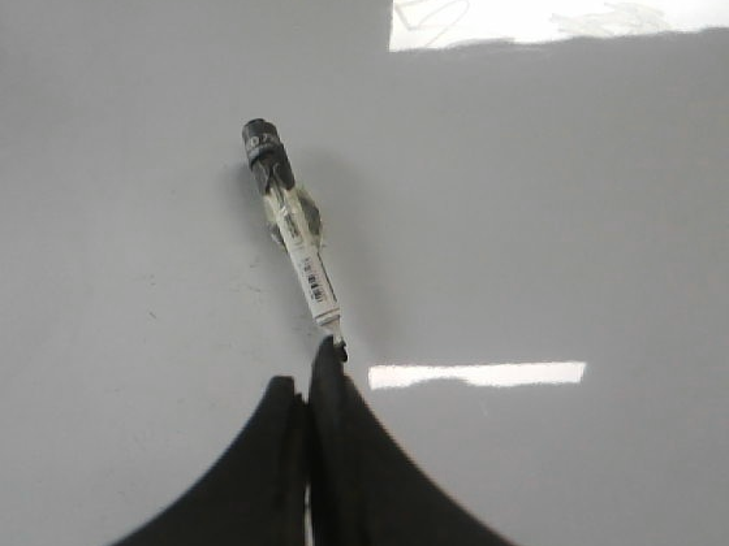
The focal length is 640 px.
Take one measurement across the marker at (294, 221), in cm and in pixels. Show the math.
True size ≈ 13.1 cm
Edge pixels: (257, 118), (344, 359)
Apparent size = √((344 - 257)² + (359 - 118)²) = 256 px
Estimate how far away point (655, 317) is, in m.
0.345
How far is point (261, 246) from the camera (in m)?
0.358
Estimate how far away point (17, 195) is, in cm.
36.7
